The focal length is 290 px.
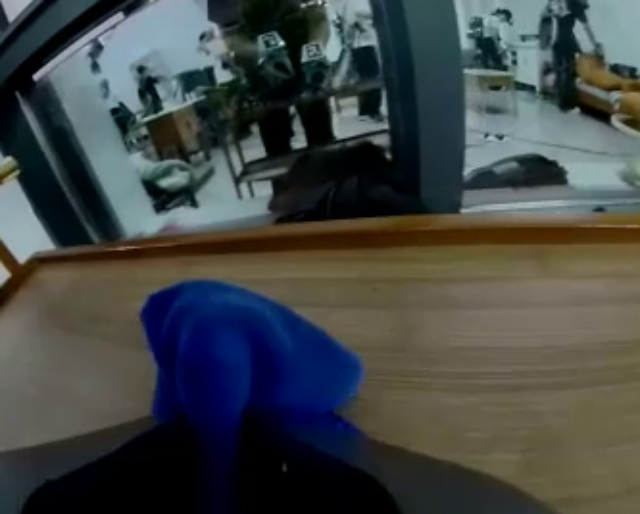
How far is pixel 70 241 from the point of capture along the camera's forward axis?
623 millimetres

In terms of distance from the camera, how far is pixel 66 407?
10.8 cm

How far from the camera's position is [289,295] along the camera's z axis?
0.160m

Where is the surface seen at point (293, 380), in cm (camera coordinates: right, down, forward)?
(-0.8, 4.4, 10.0)

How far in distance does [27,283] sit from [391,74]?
668 mm

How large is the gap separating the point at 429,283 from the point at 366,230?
0.048m

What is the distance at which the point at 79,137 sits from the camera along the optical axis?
0.659 meters

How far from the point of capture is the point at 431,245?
17.3 cm

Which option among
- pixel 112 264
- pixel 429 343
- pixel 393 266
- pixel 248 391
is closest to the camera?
pixel 248 391

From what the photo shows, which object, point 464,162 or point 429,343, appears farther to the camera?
point 464,162

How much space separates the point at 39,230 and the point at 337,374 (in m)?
0.861

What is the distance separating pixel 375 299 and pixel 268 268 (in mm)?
68

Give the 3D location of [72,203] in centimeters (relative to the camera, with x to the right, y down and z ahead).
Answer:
(-70.3, -17.4, 63.1)

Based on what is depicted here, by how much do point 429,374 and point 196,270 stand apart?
154 millimetres

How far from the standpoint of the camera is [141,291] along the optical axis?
7.09 inches

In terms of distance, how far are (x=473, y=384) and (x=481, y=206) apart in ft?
2.134

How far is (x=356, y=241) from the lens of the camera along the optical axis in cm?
18.0

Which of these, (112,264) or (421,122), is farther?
(421,122)

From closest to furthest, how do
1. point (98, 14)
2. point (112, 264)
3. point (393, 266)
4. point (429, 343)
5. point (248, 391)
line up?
point (248, 391) < point (429, 343) < point (393, 266) < point (112, 264) < point (98, 14)

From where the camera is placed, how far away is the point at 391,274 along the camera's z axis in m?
0.161

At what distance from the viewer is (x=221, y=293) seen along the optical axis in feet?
0.332

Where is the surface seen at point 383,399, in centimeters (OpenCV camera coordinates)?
(2.7, 5.4, 11.0)

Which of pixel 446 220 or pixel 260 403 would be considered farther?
pixel 446 220
